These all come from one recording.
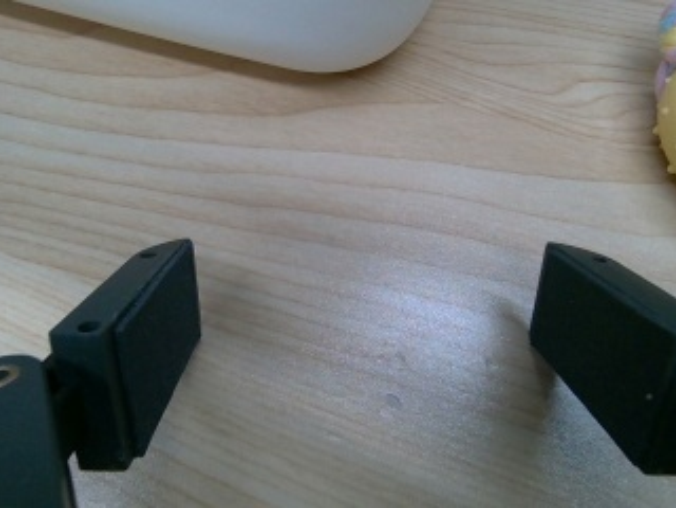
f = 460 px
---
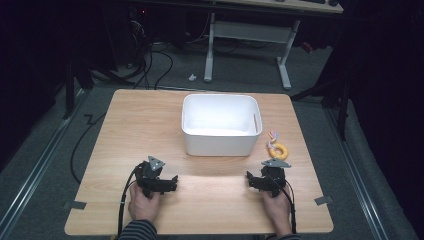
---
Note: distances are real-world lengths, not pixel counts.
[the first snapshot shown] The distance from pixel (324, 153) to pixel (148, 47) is 72 millimeters.
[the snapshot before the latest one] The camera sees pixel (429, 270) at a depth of 111 millimeters.
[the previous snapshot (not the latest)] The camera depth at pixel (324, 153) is 127 millimeters.
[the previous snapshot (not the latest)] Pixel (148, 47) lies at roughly 146 millimeters from the camera.
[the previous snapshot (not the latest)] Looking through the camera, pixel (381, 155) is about 126 millimeters away.
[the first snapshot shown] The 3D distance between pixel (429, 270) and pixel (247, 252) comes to 44 millimeters.
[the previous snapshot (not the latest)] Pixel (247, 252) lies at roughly 112 millimeters from the camera.
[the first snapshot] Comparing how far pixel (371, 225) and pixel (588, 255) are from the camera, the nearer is pixel (588, 255).
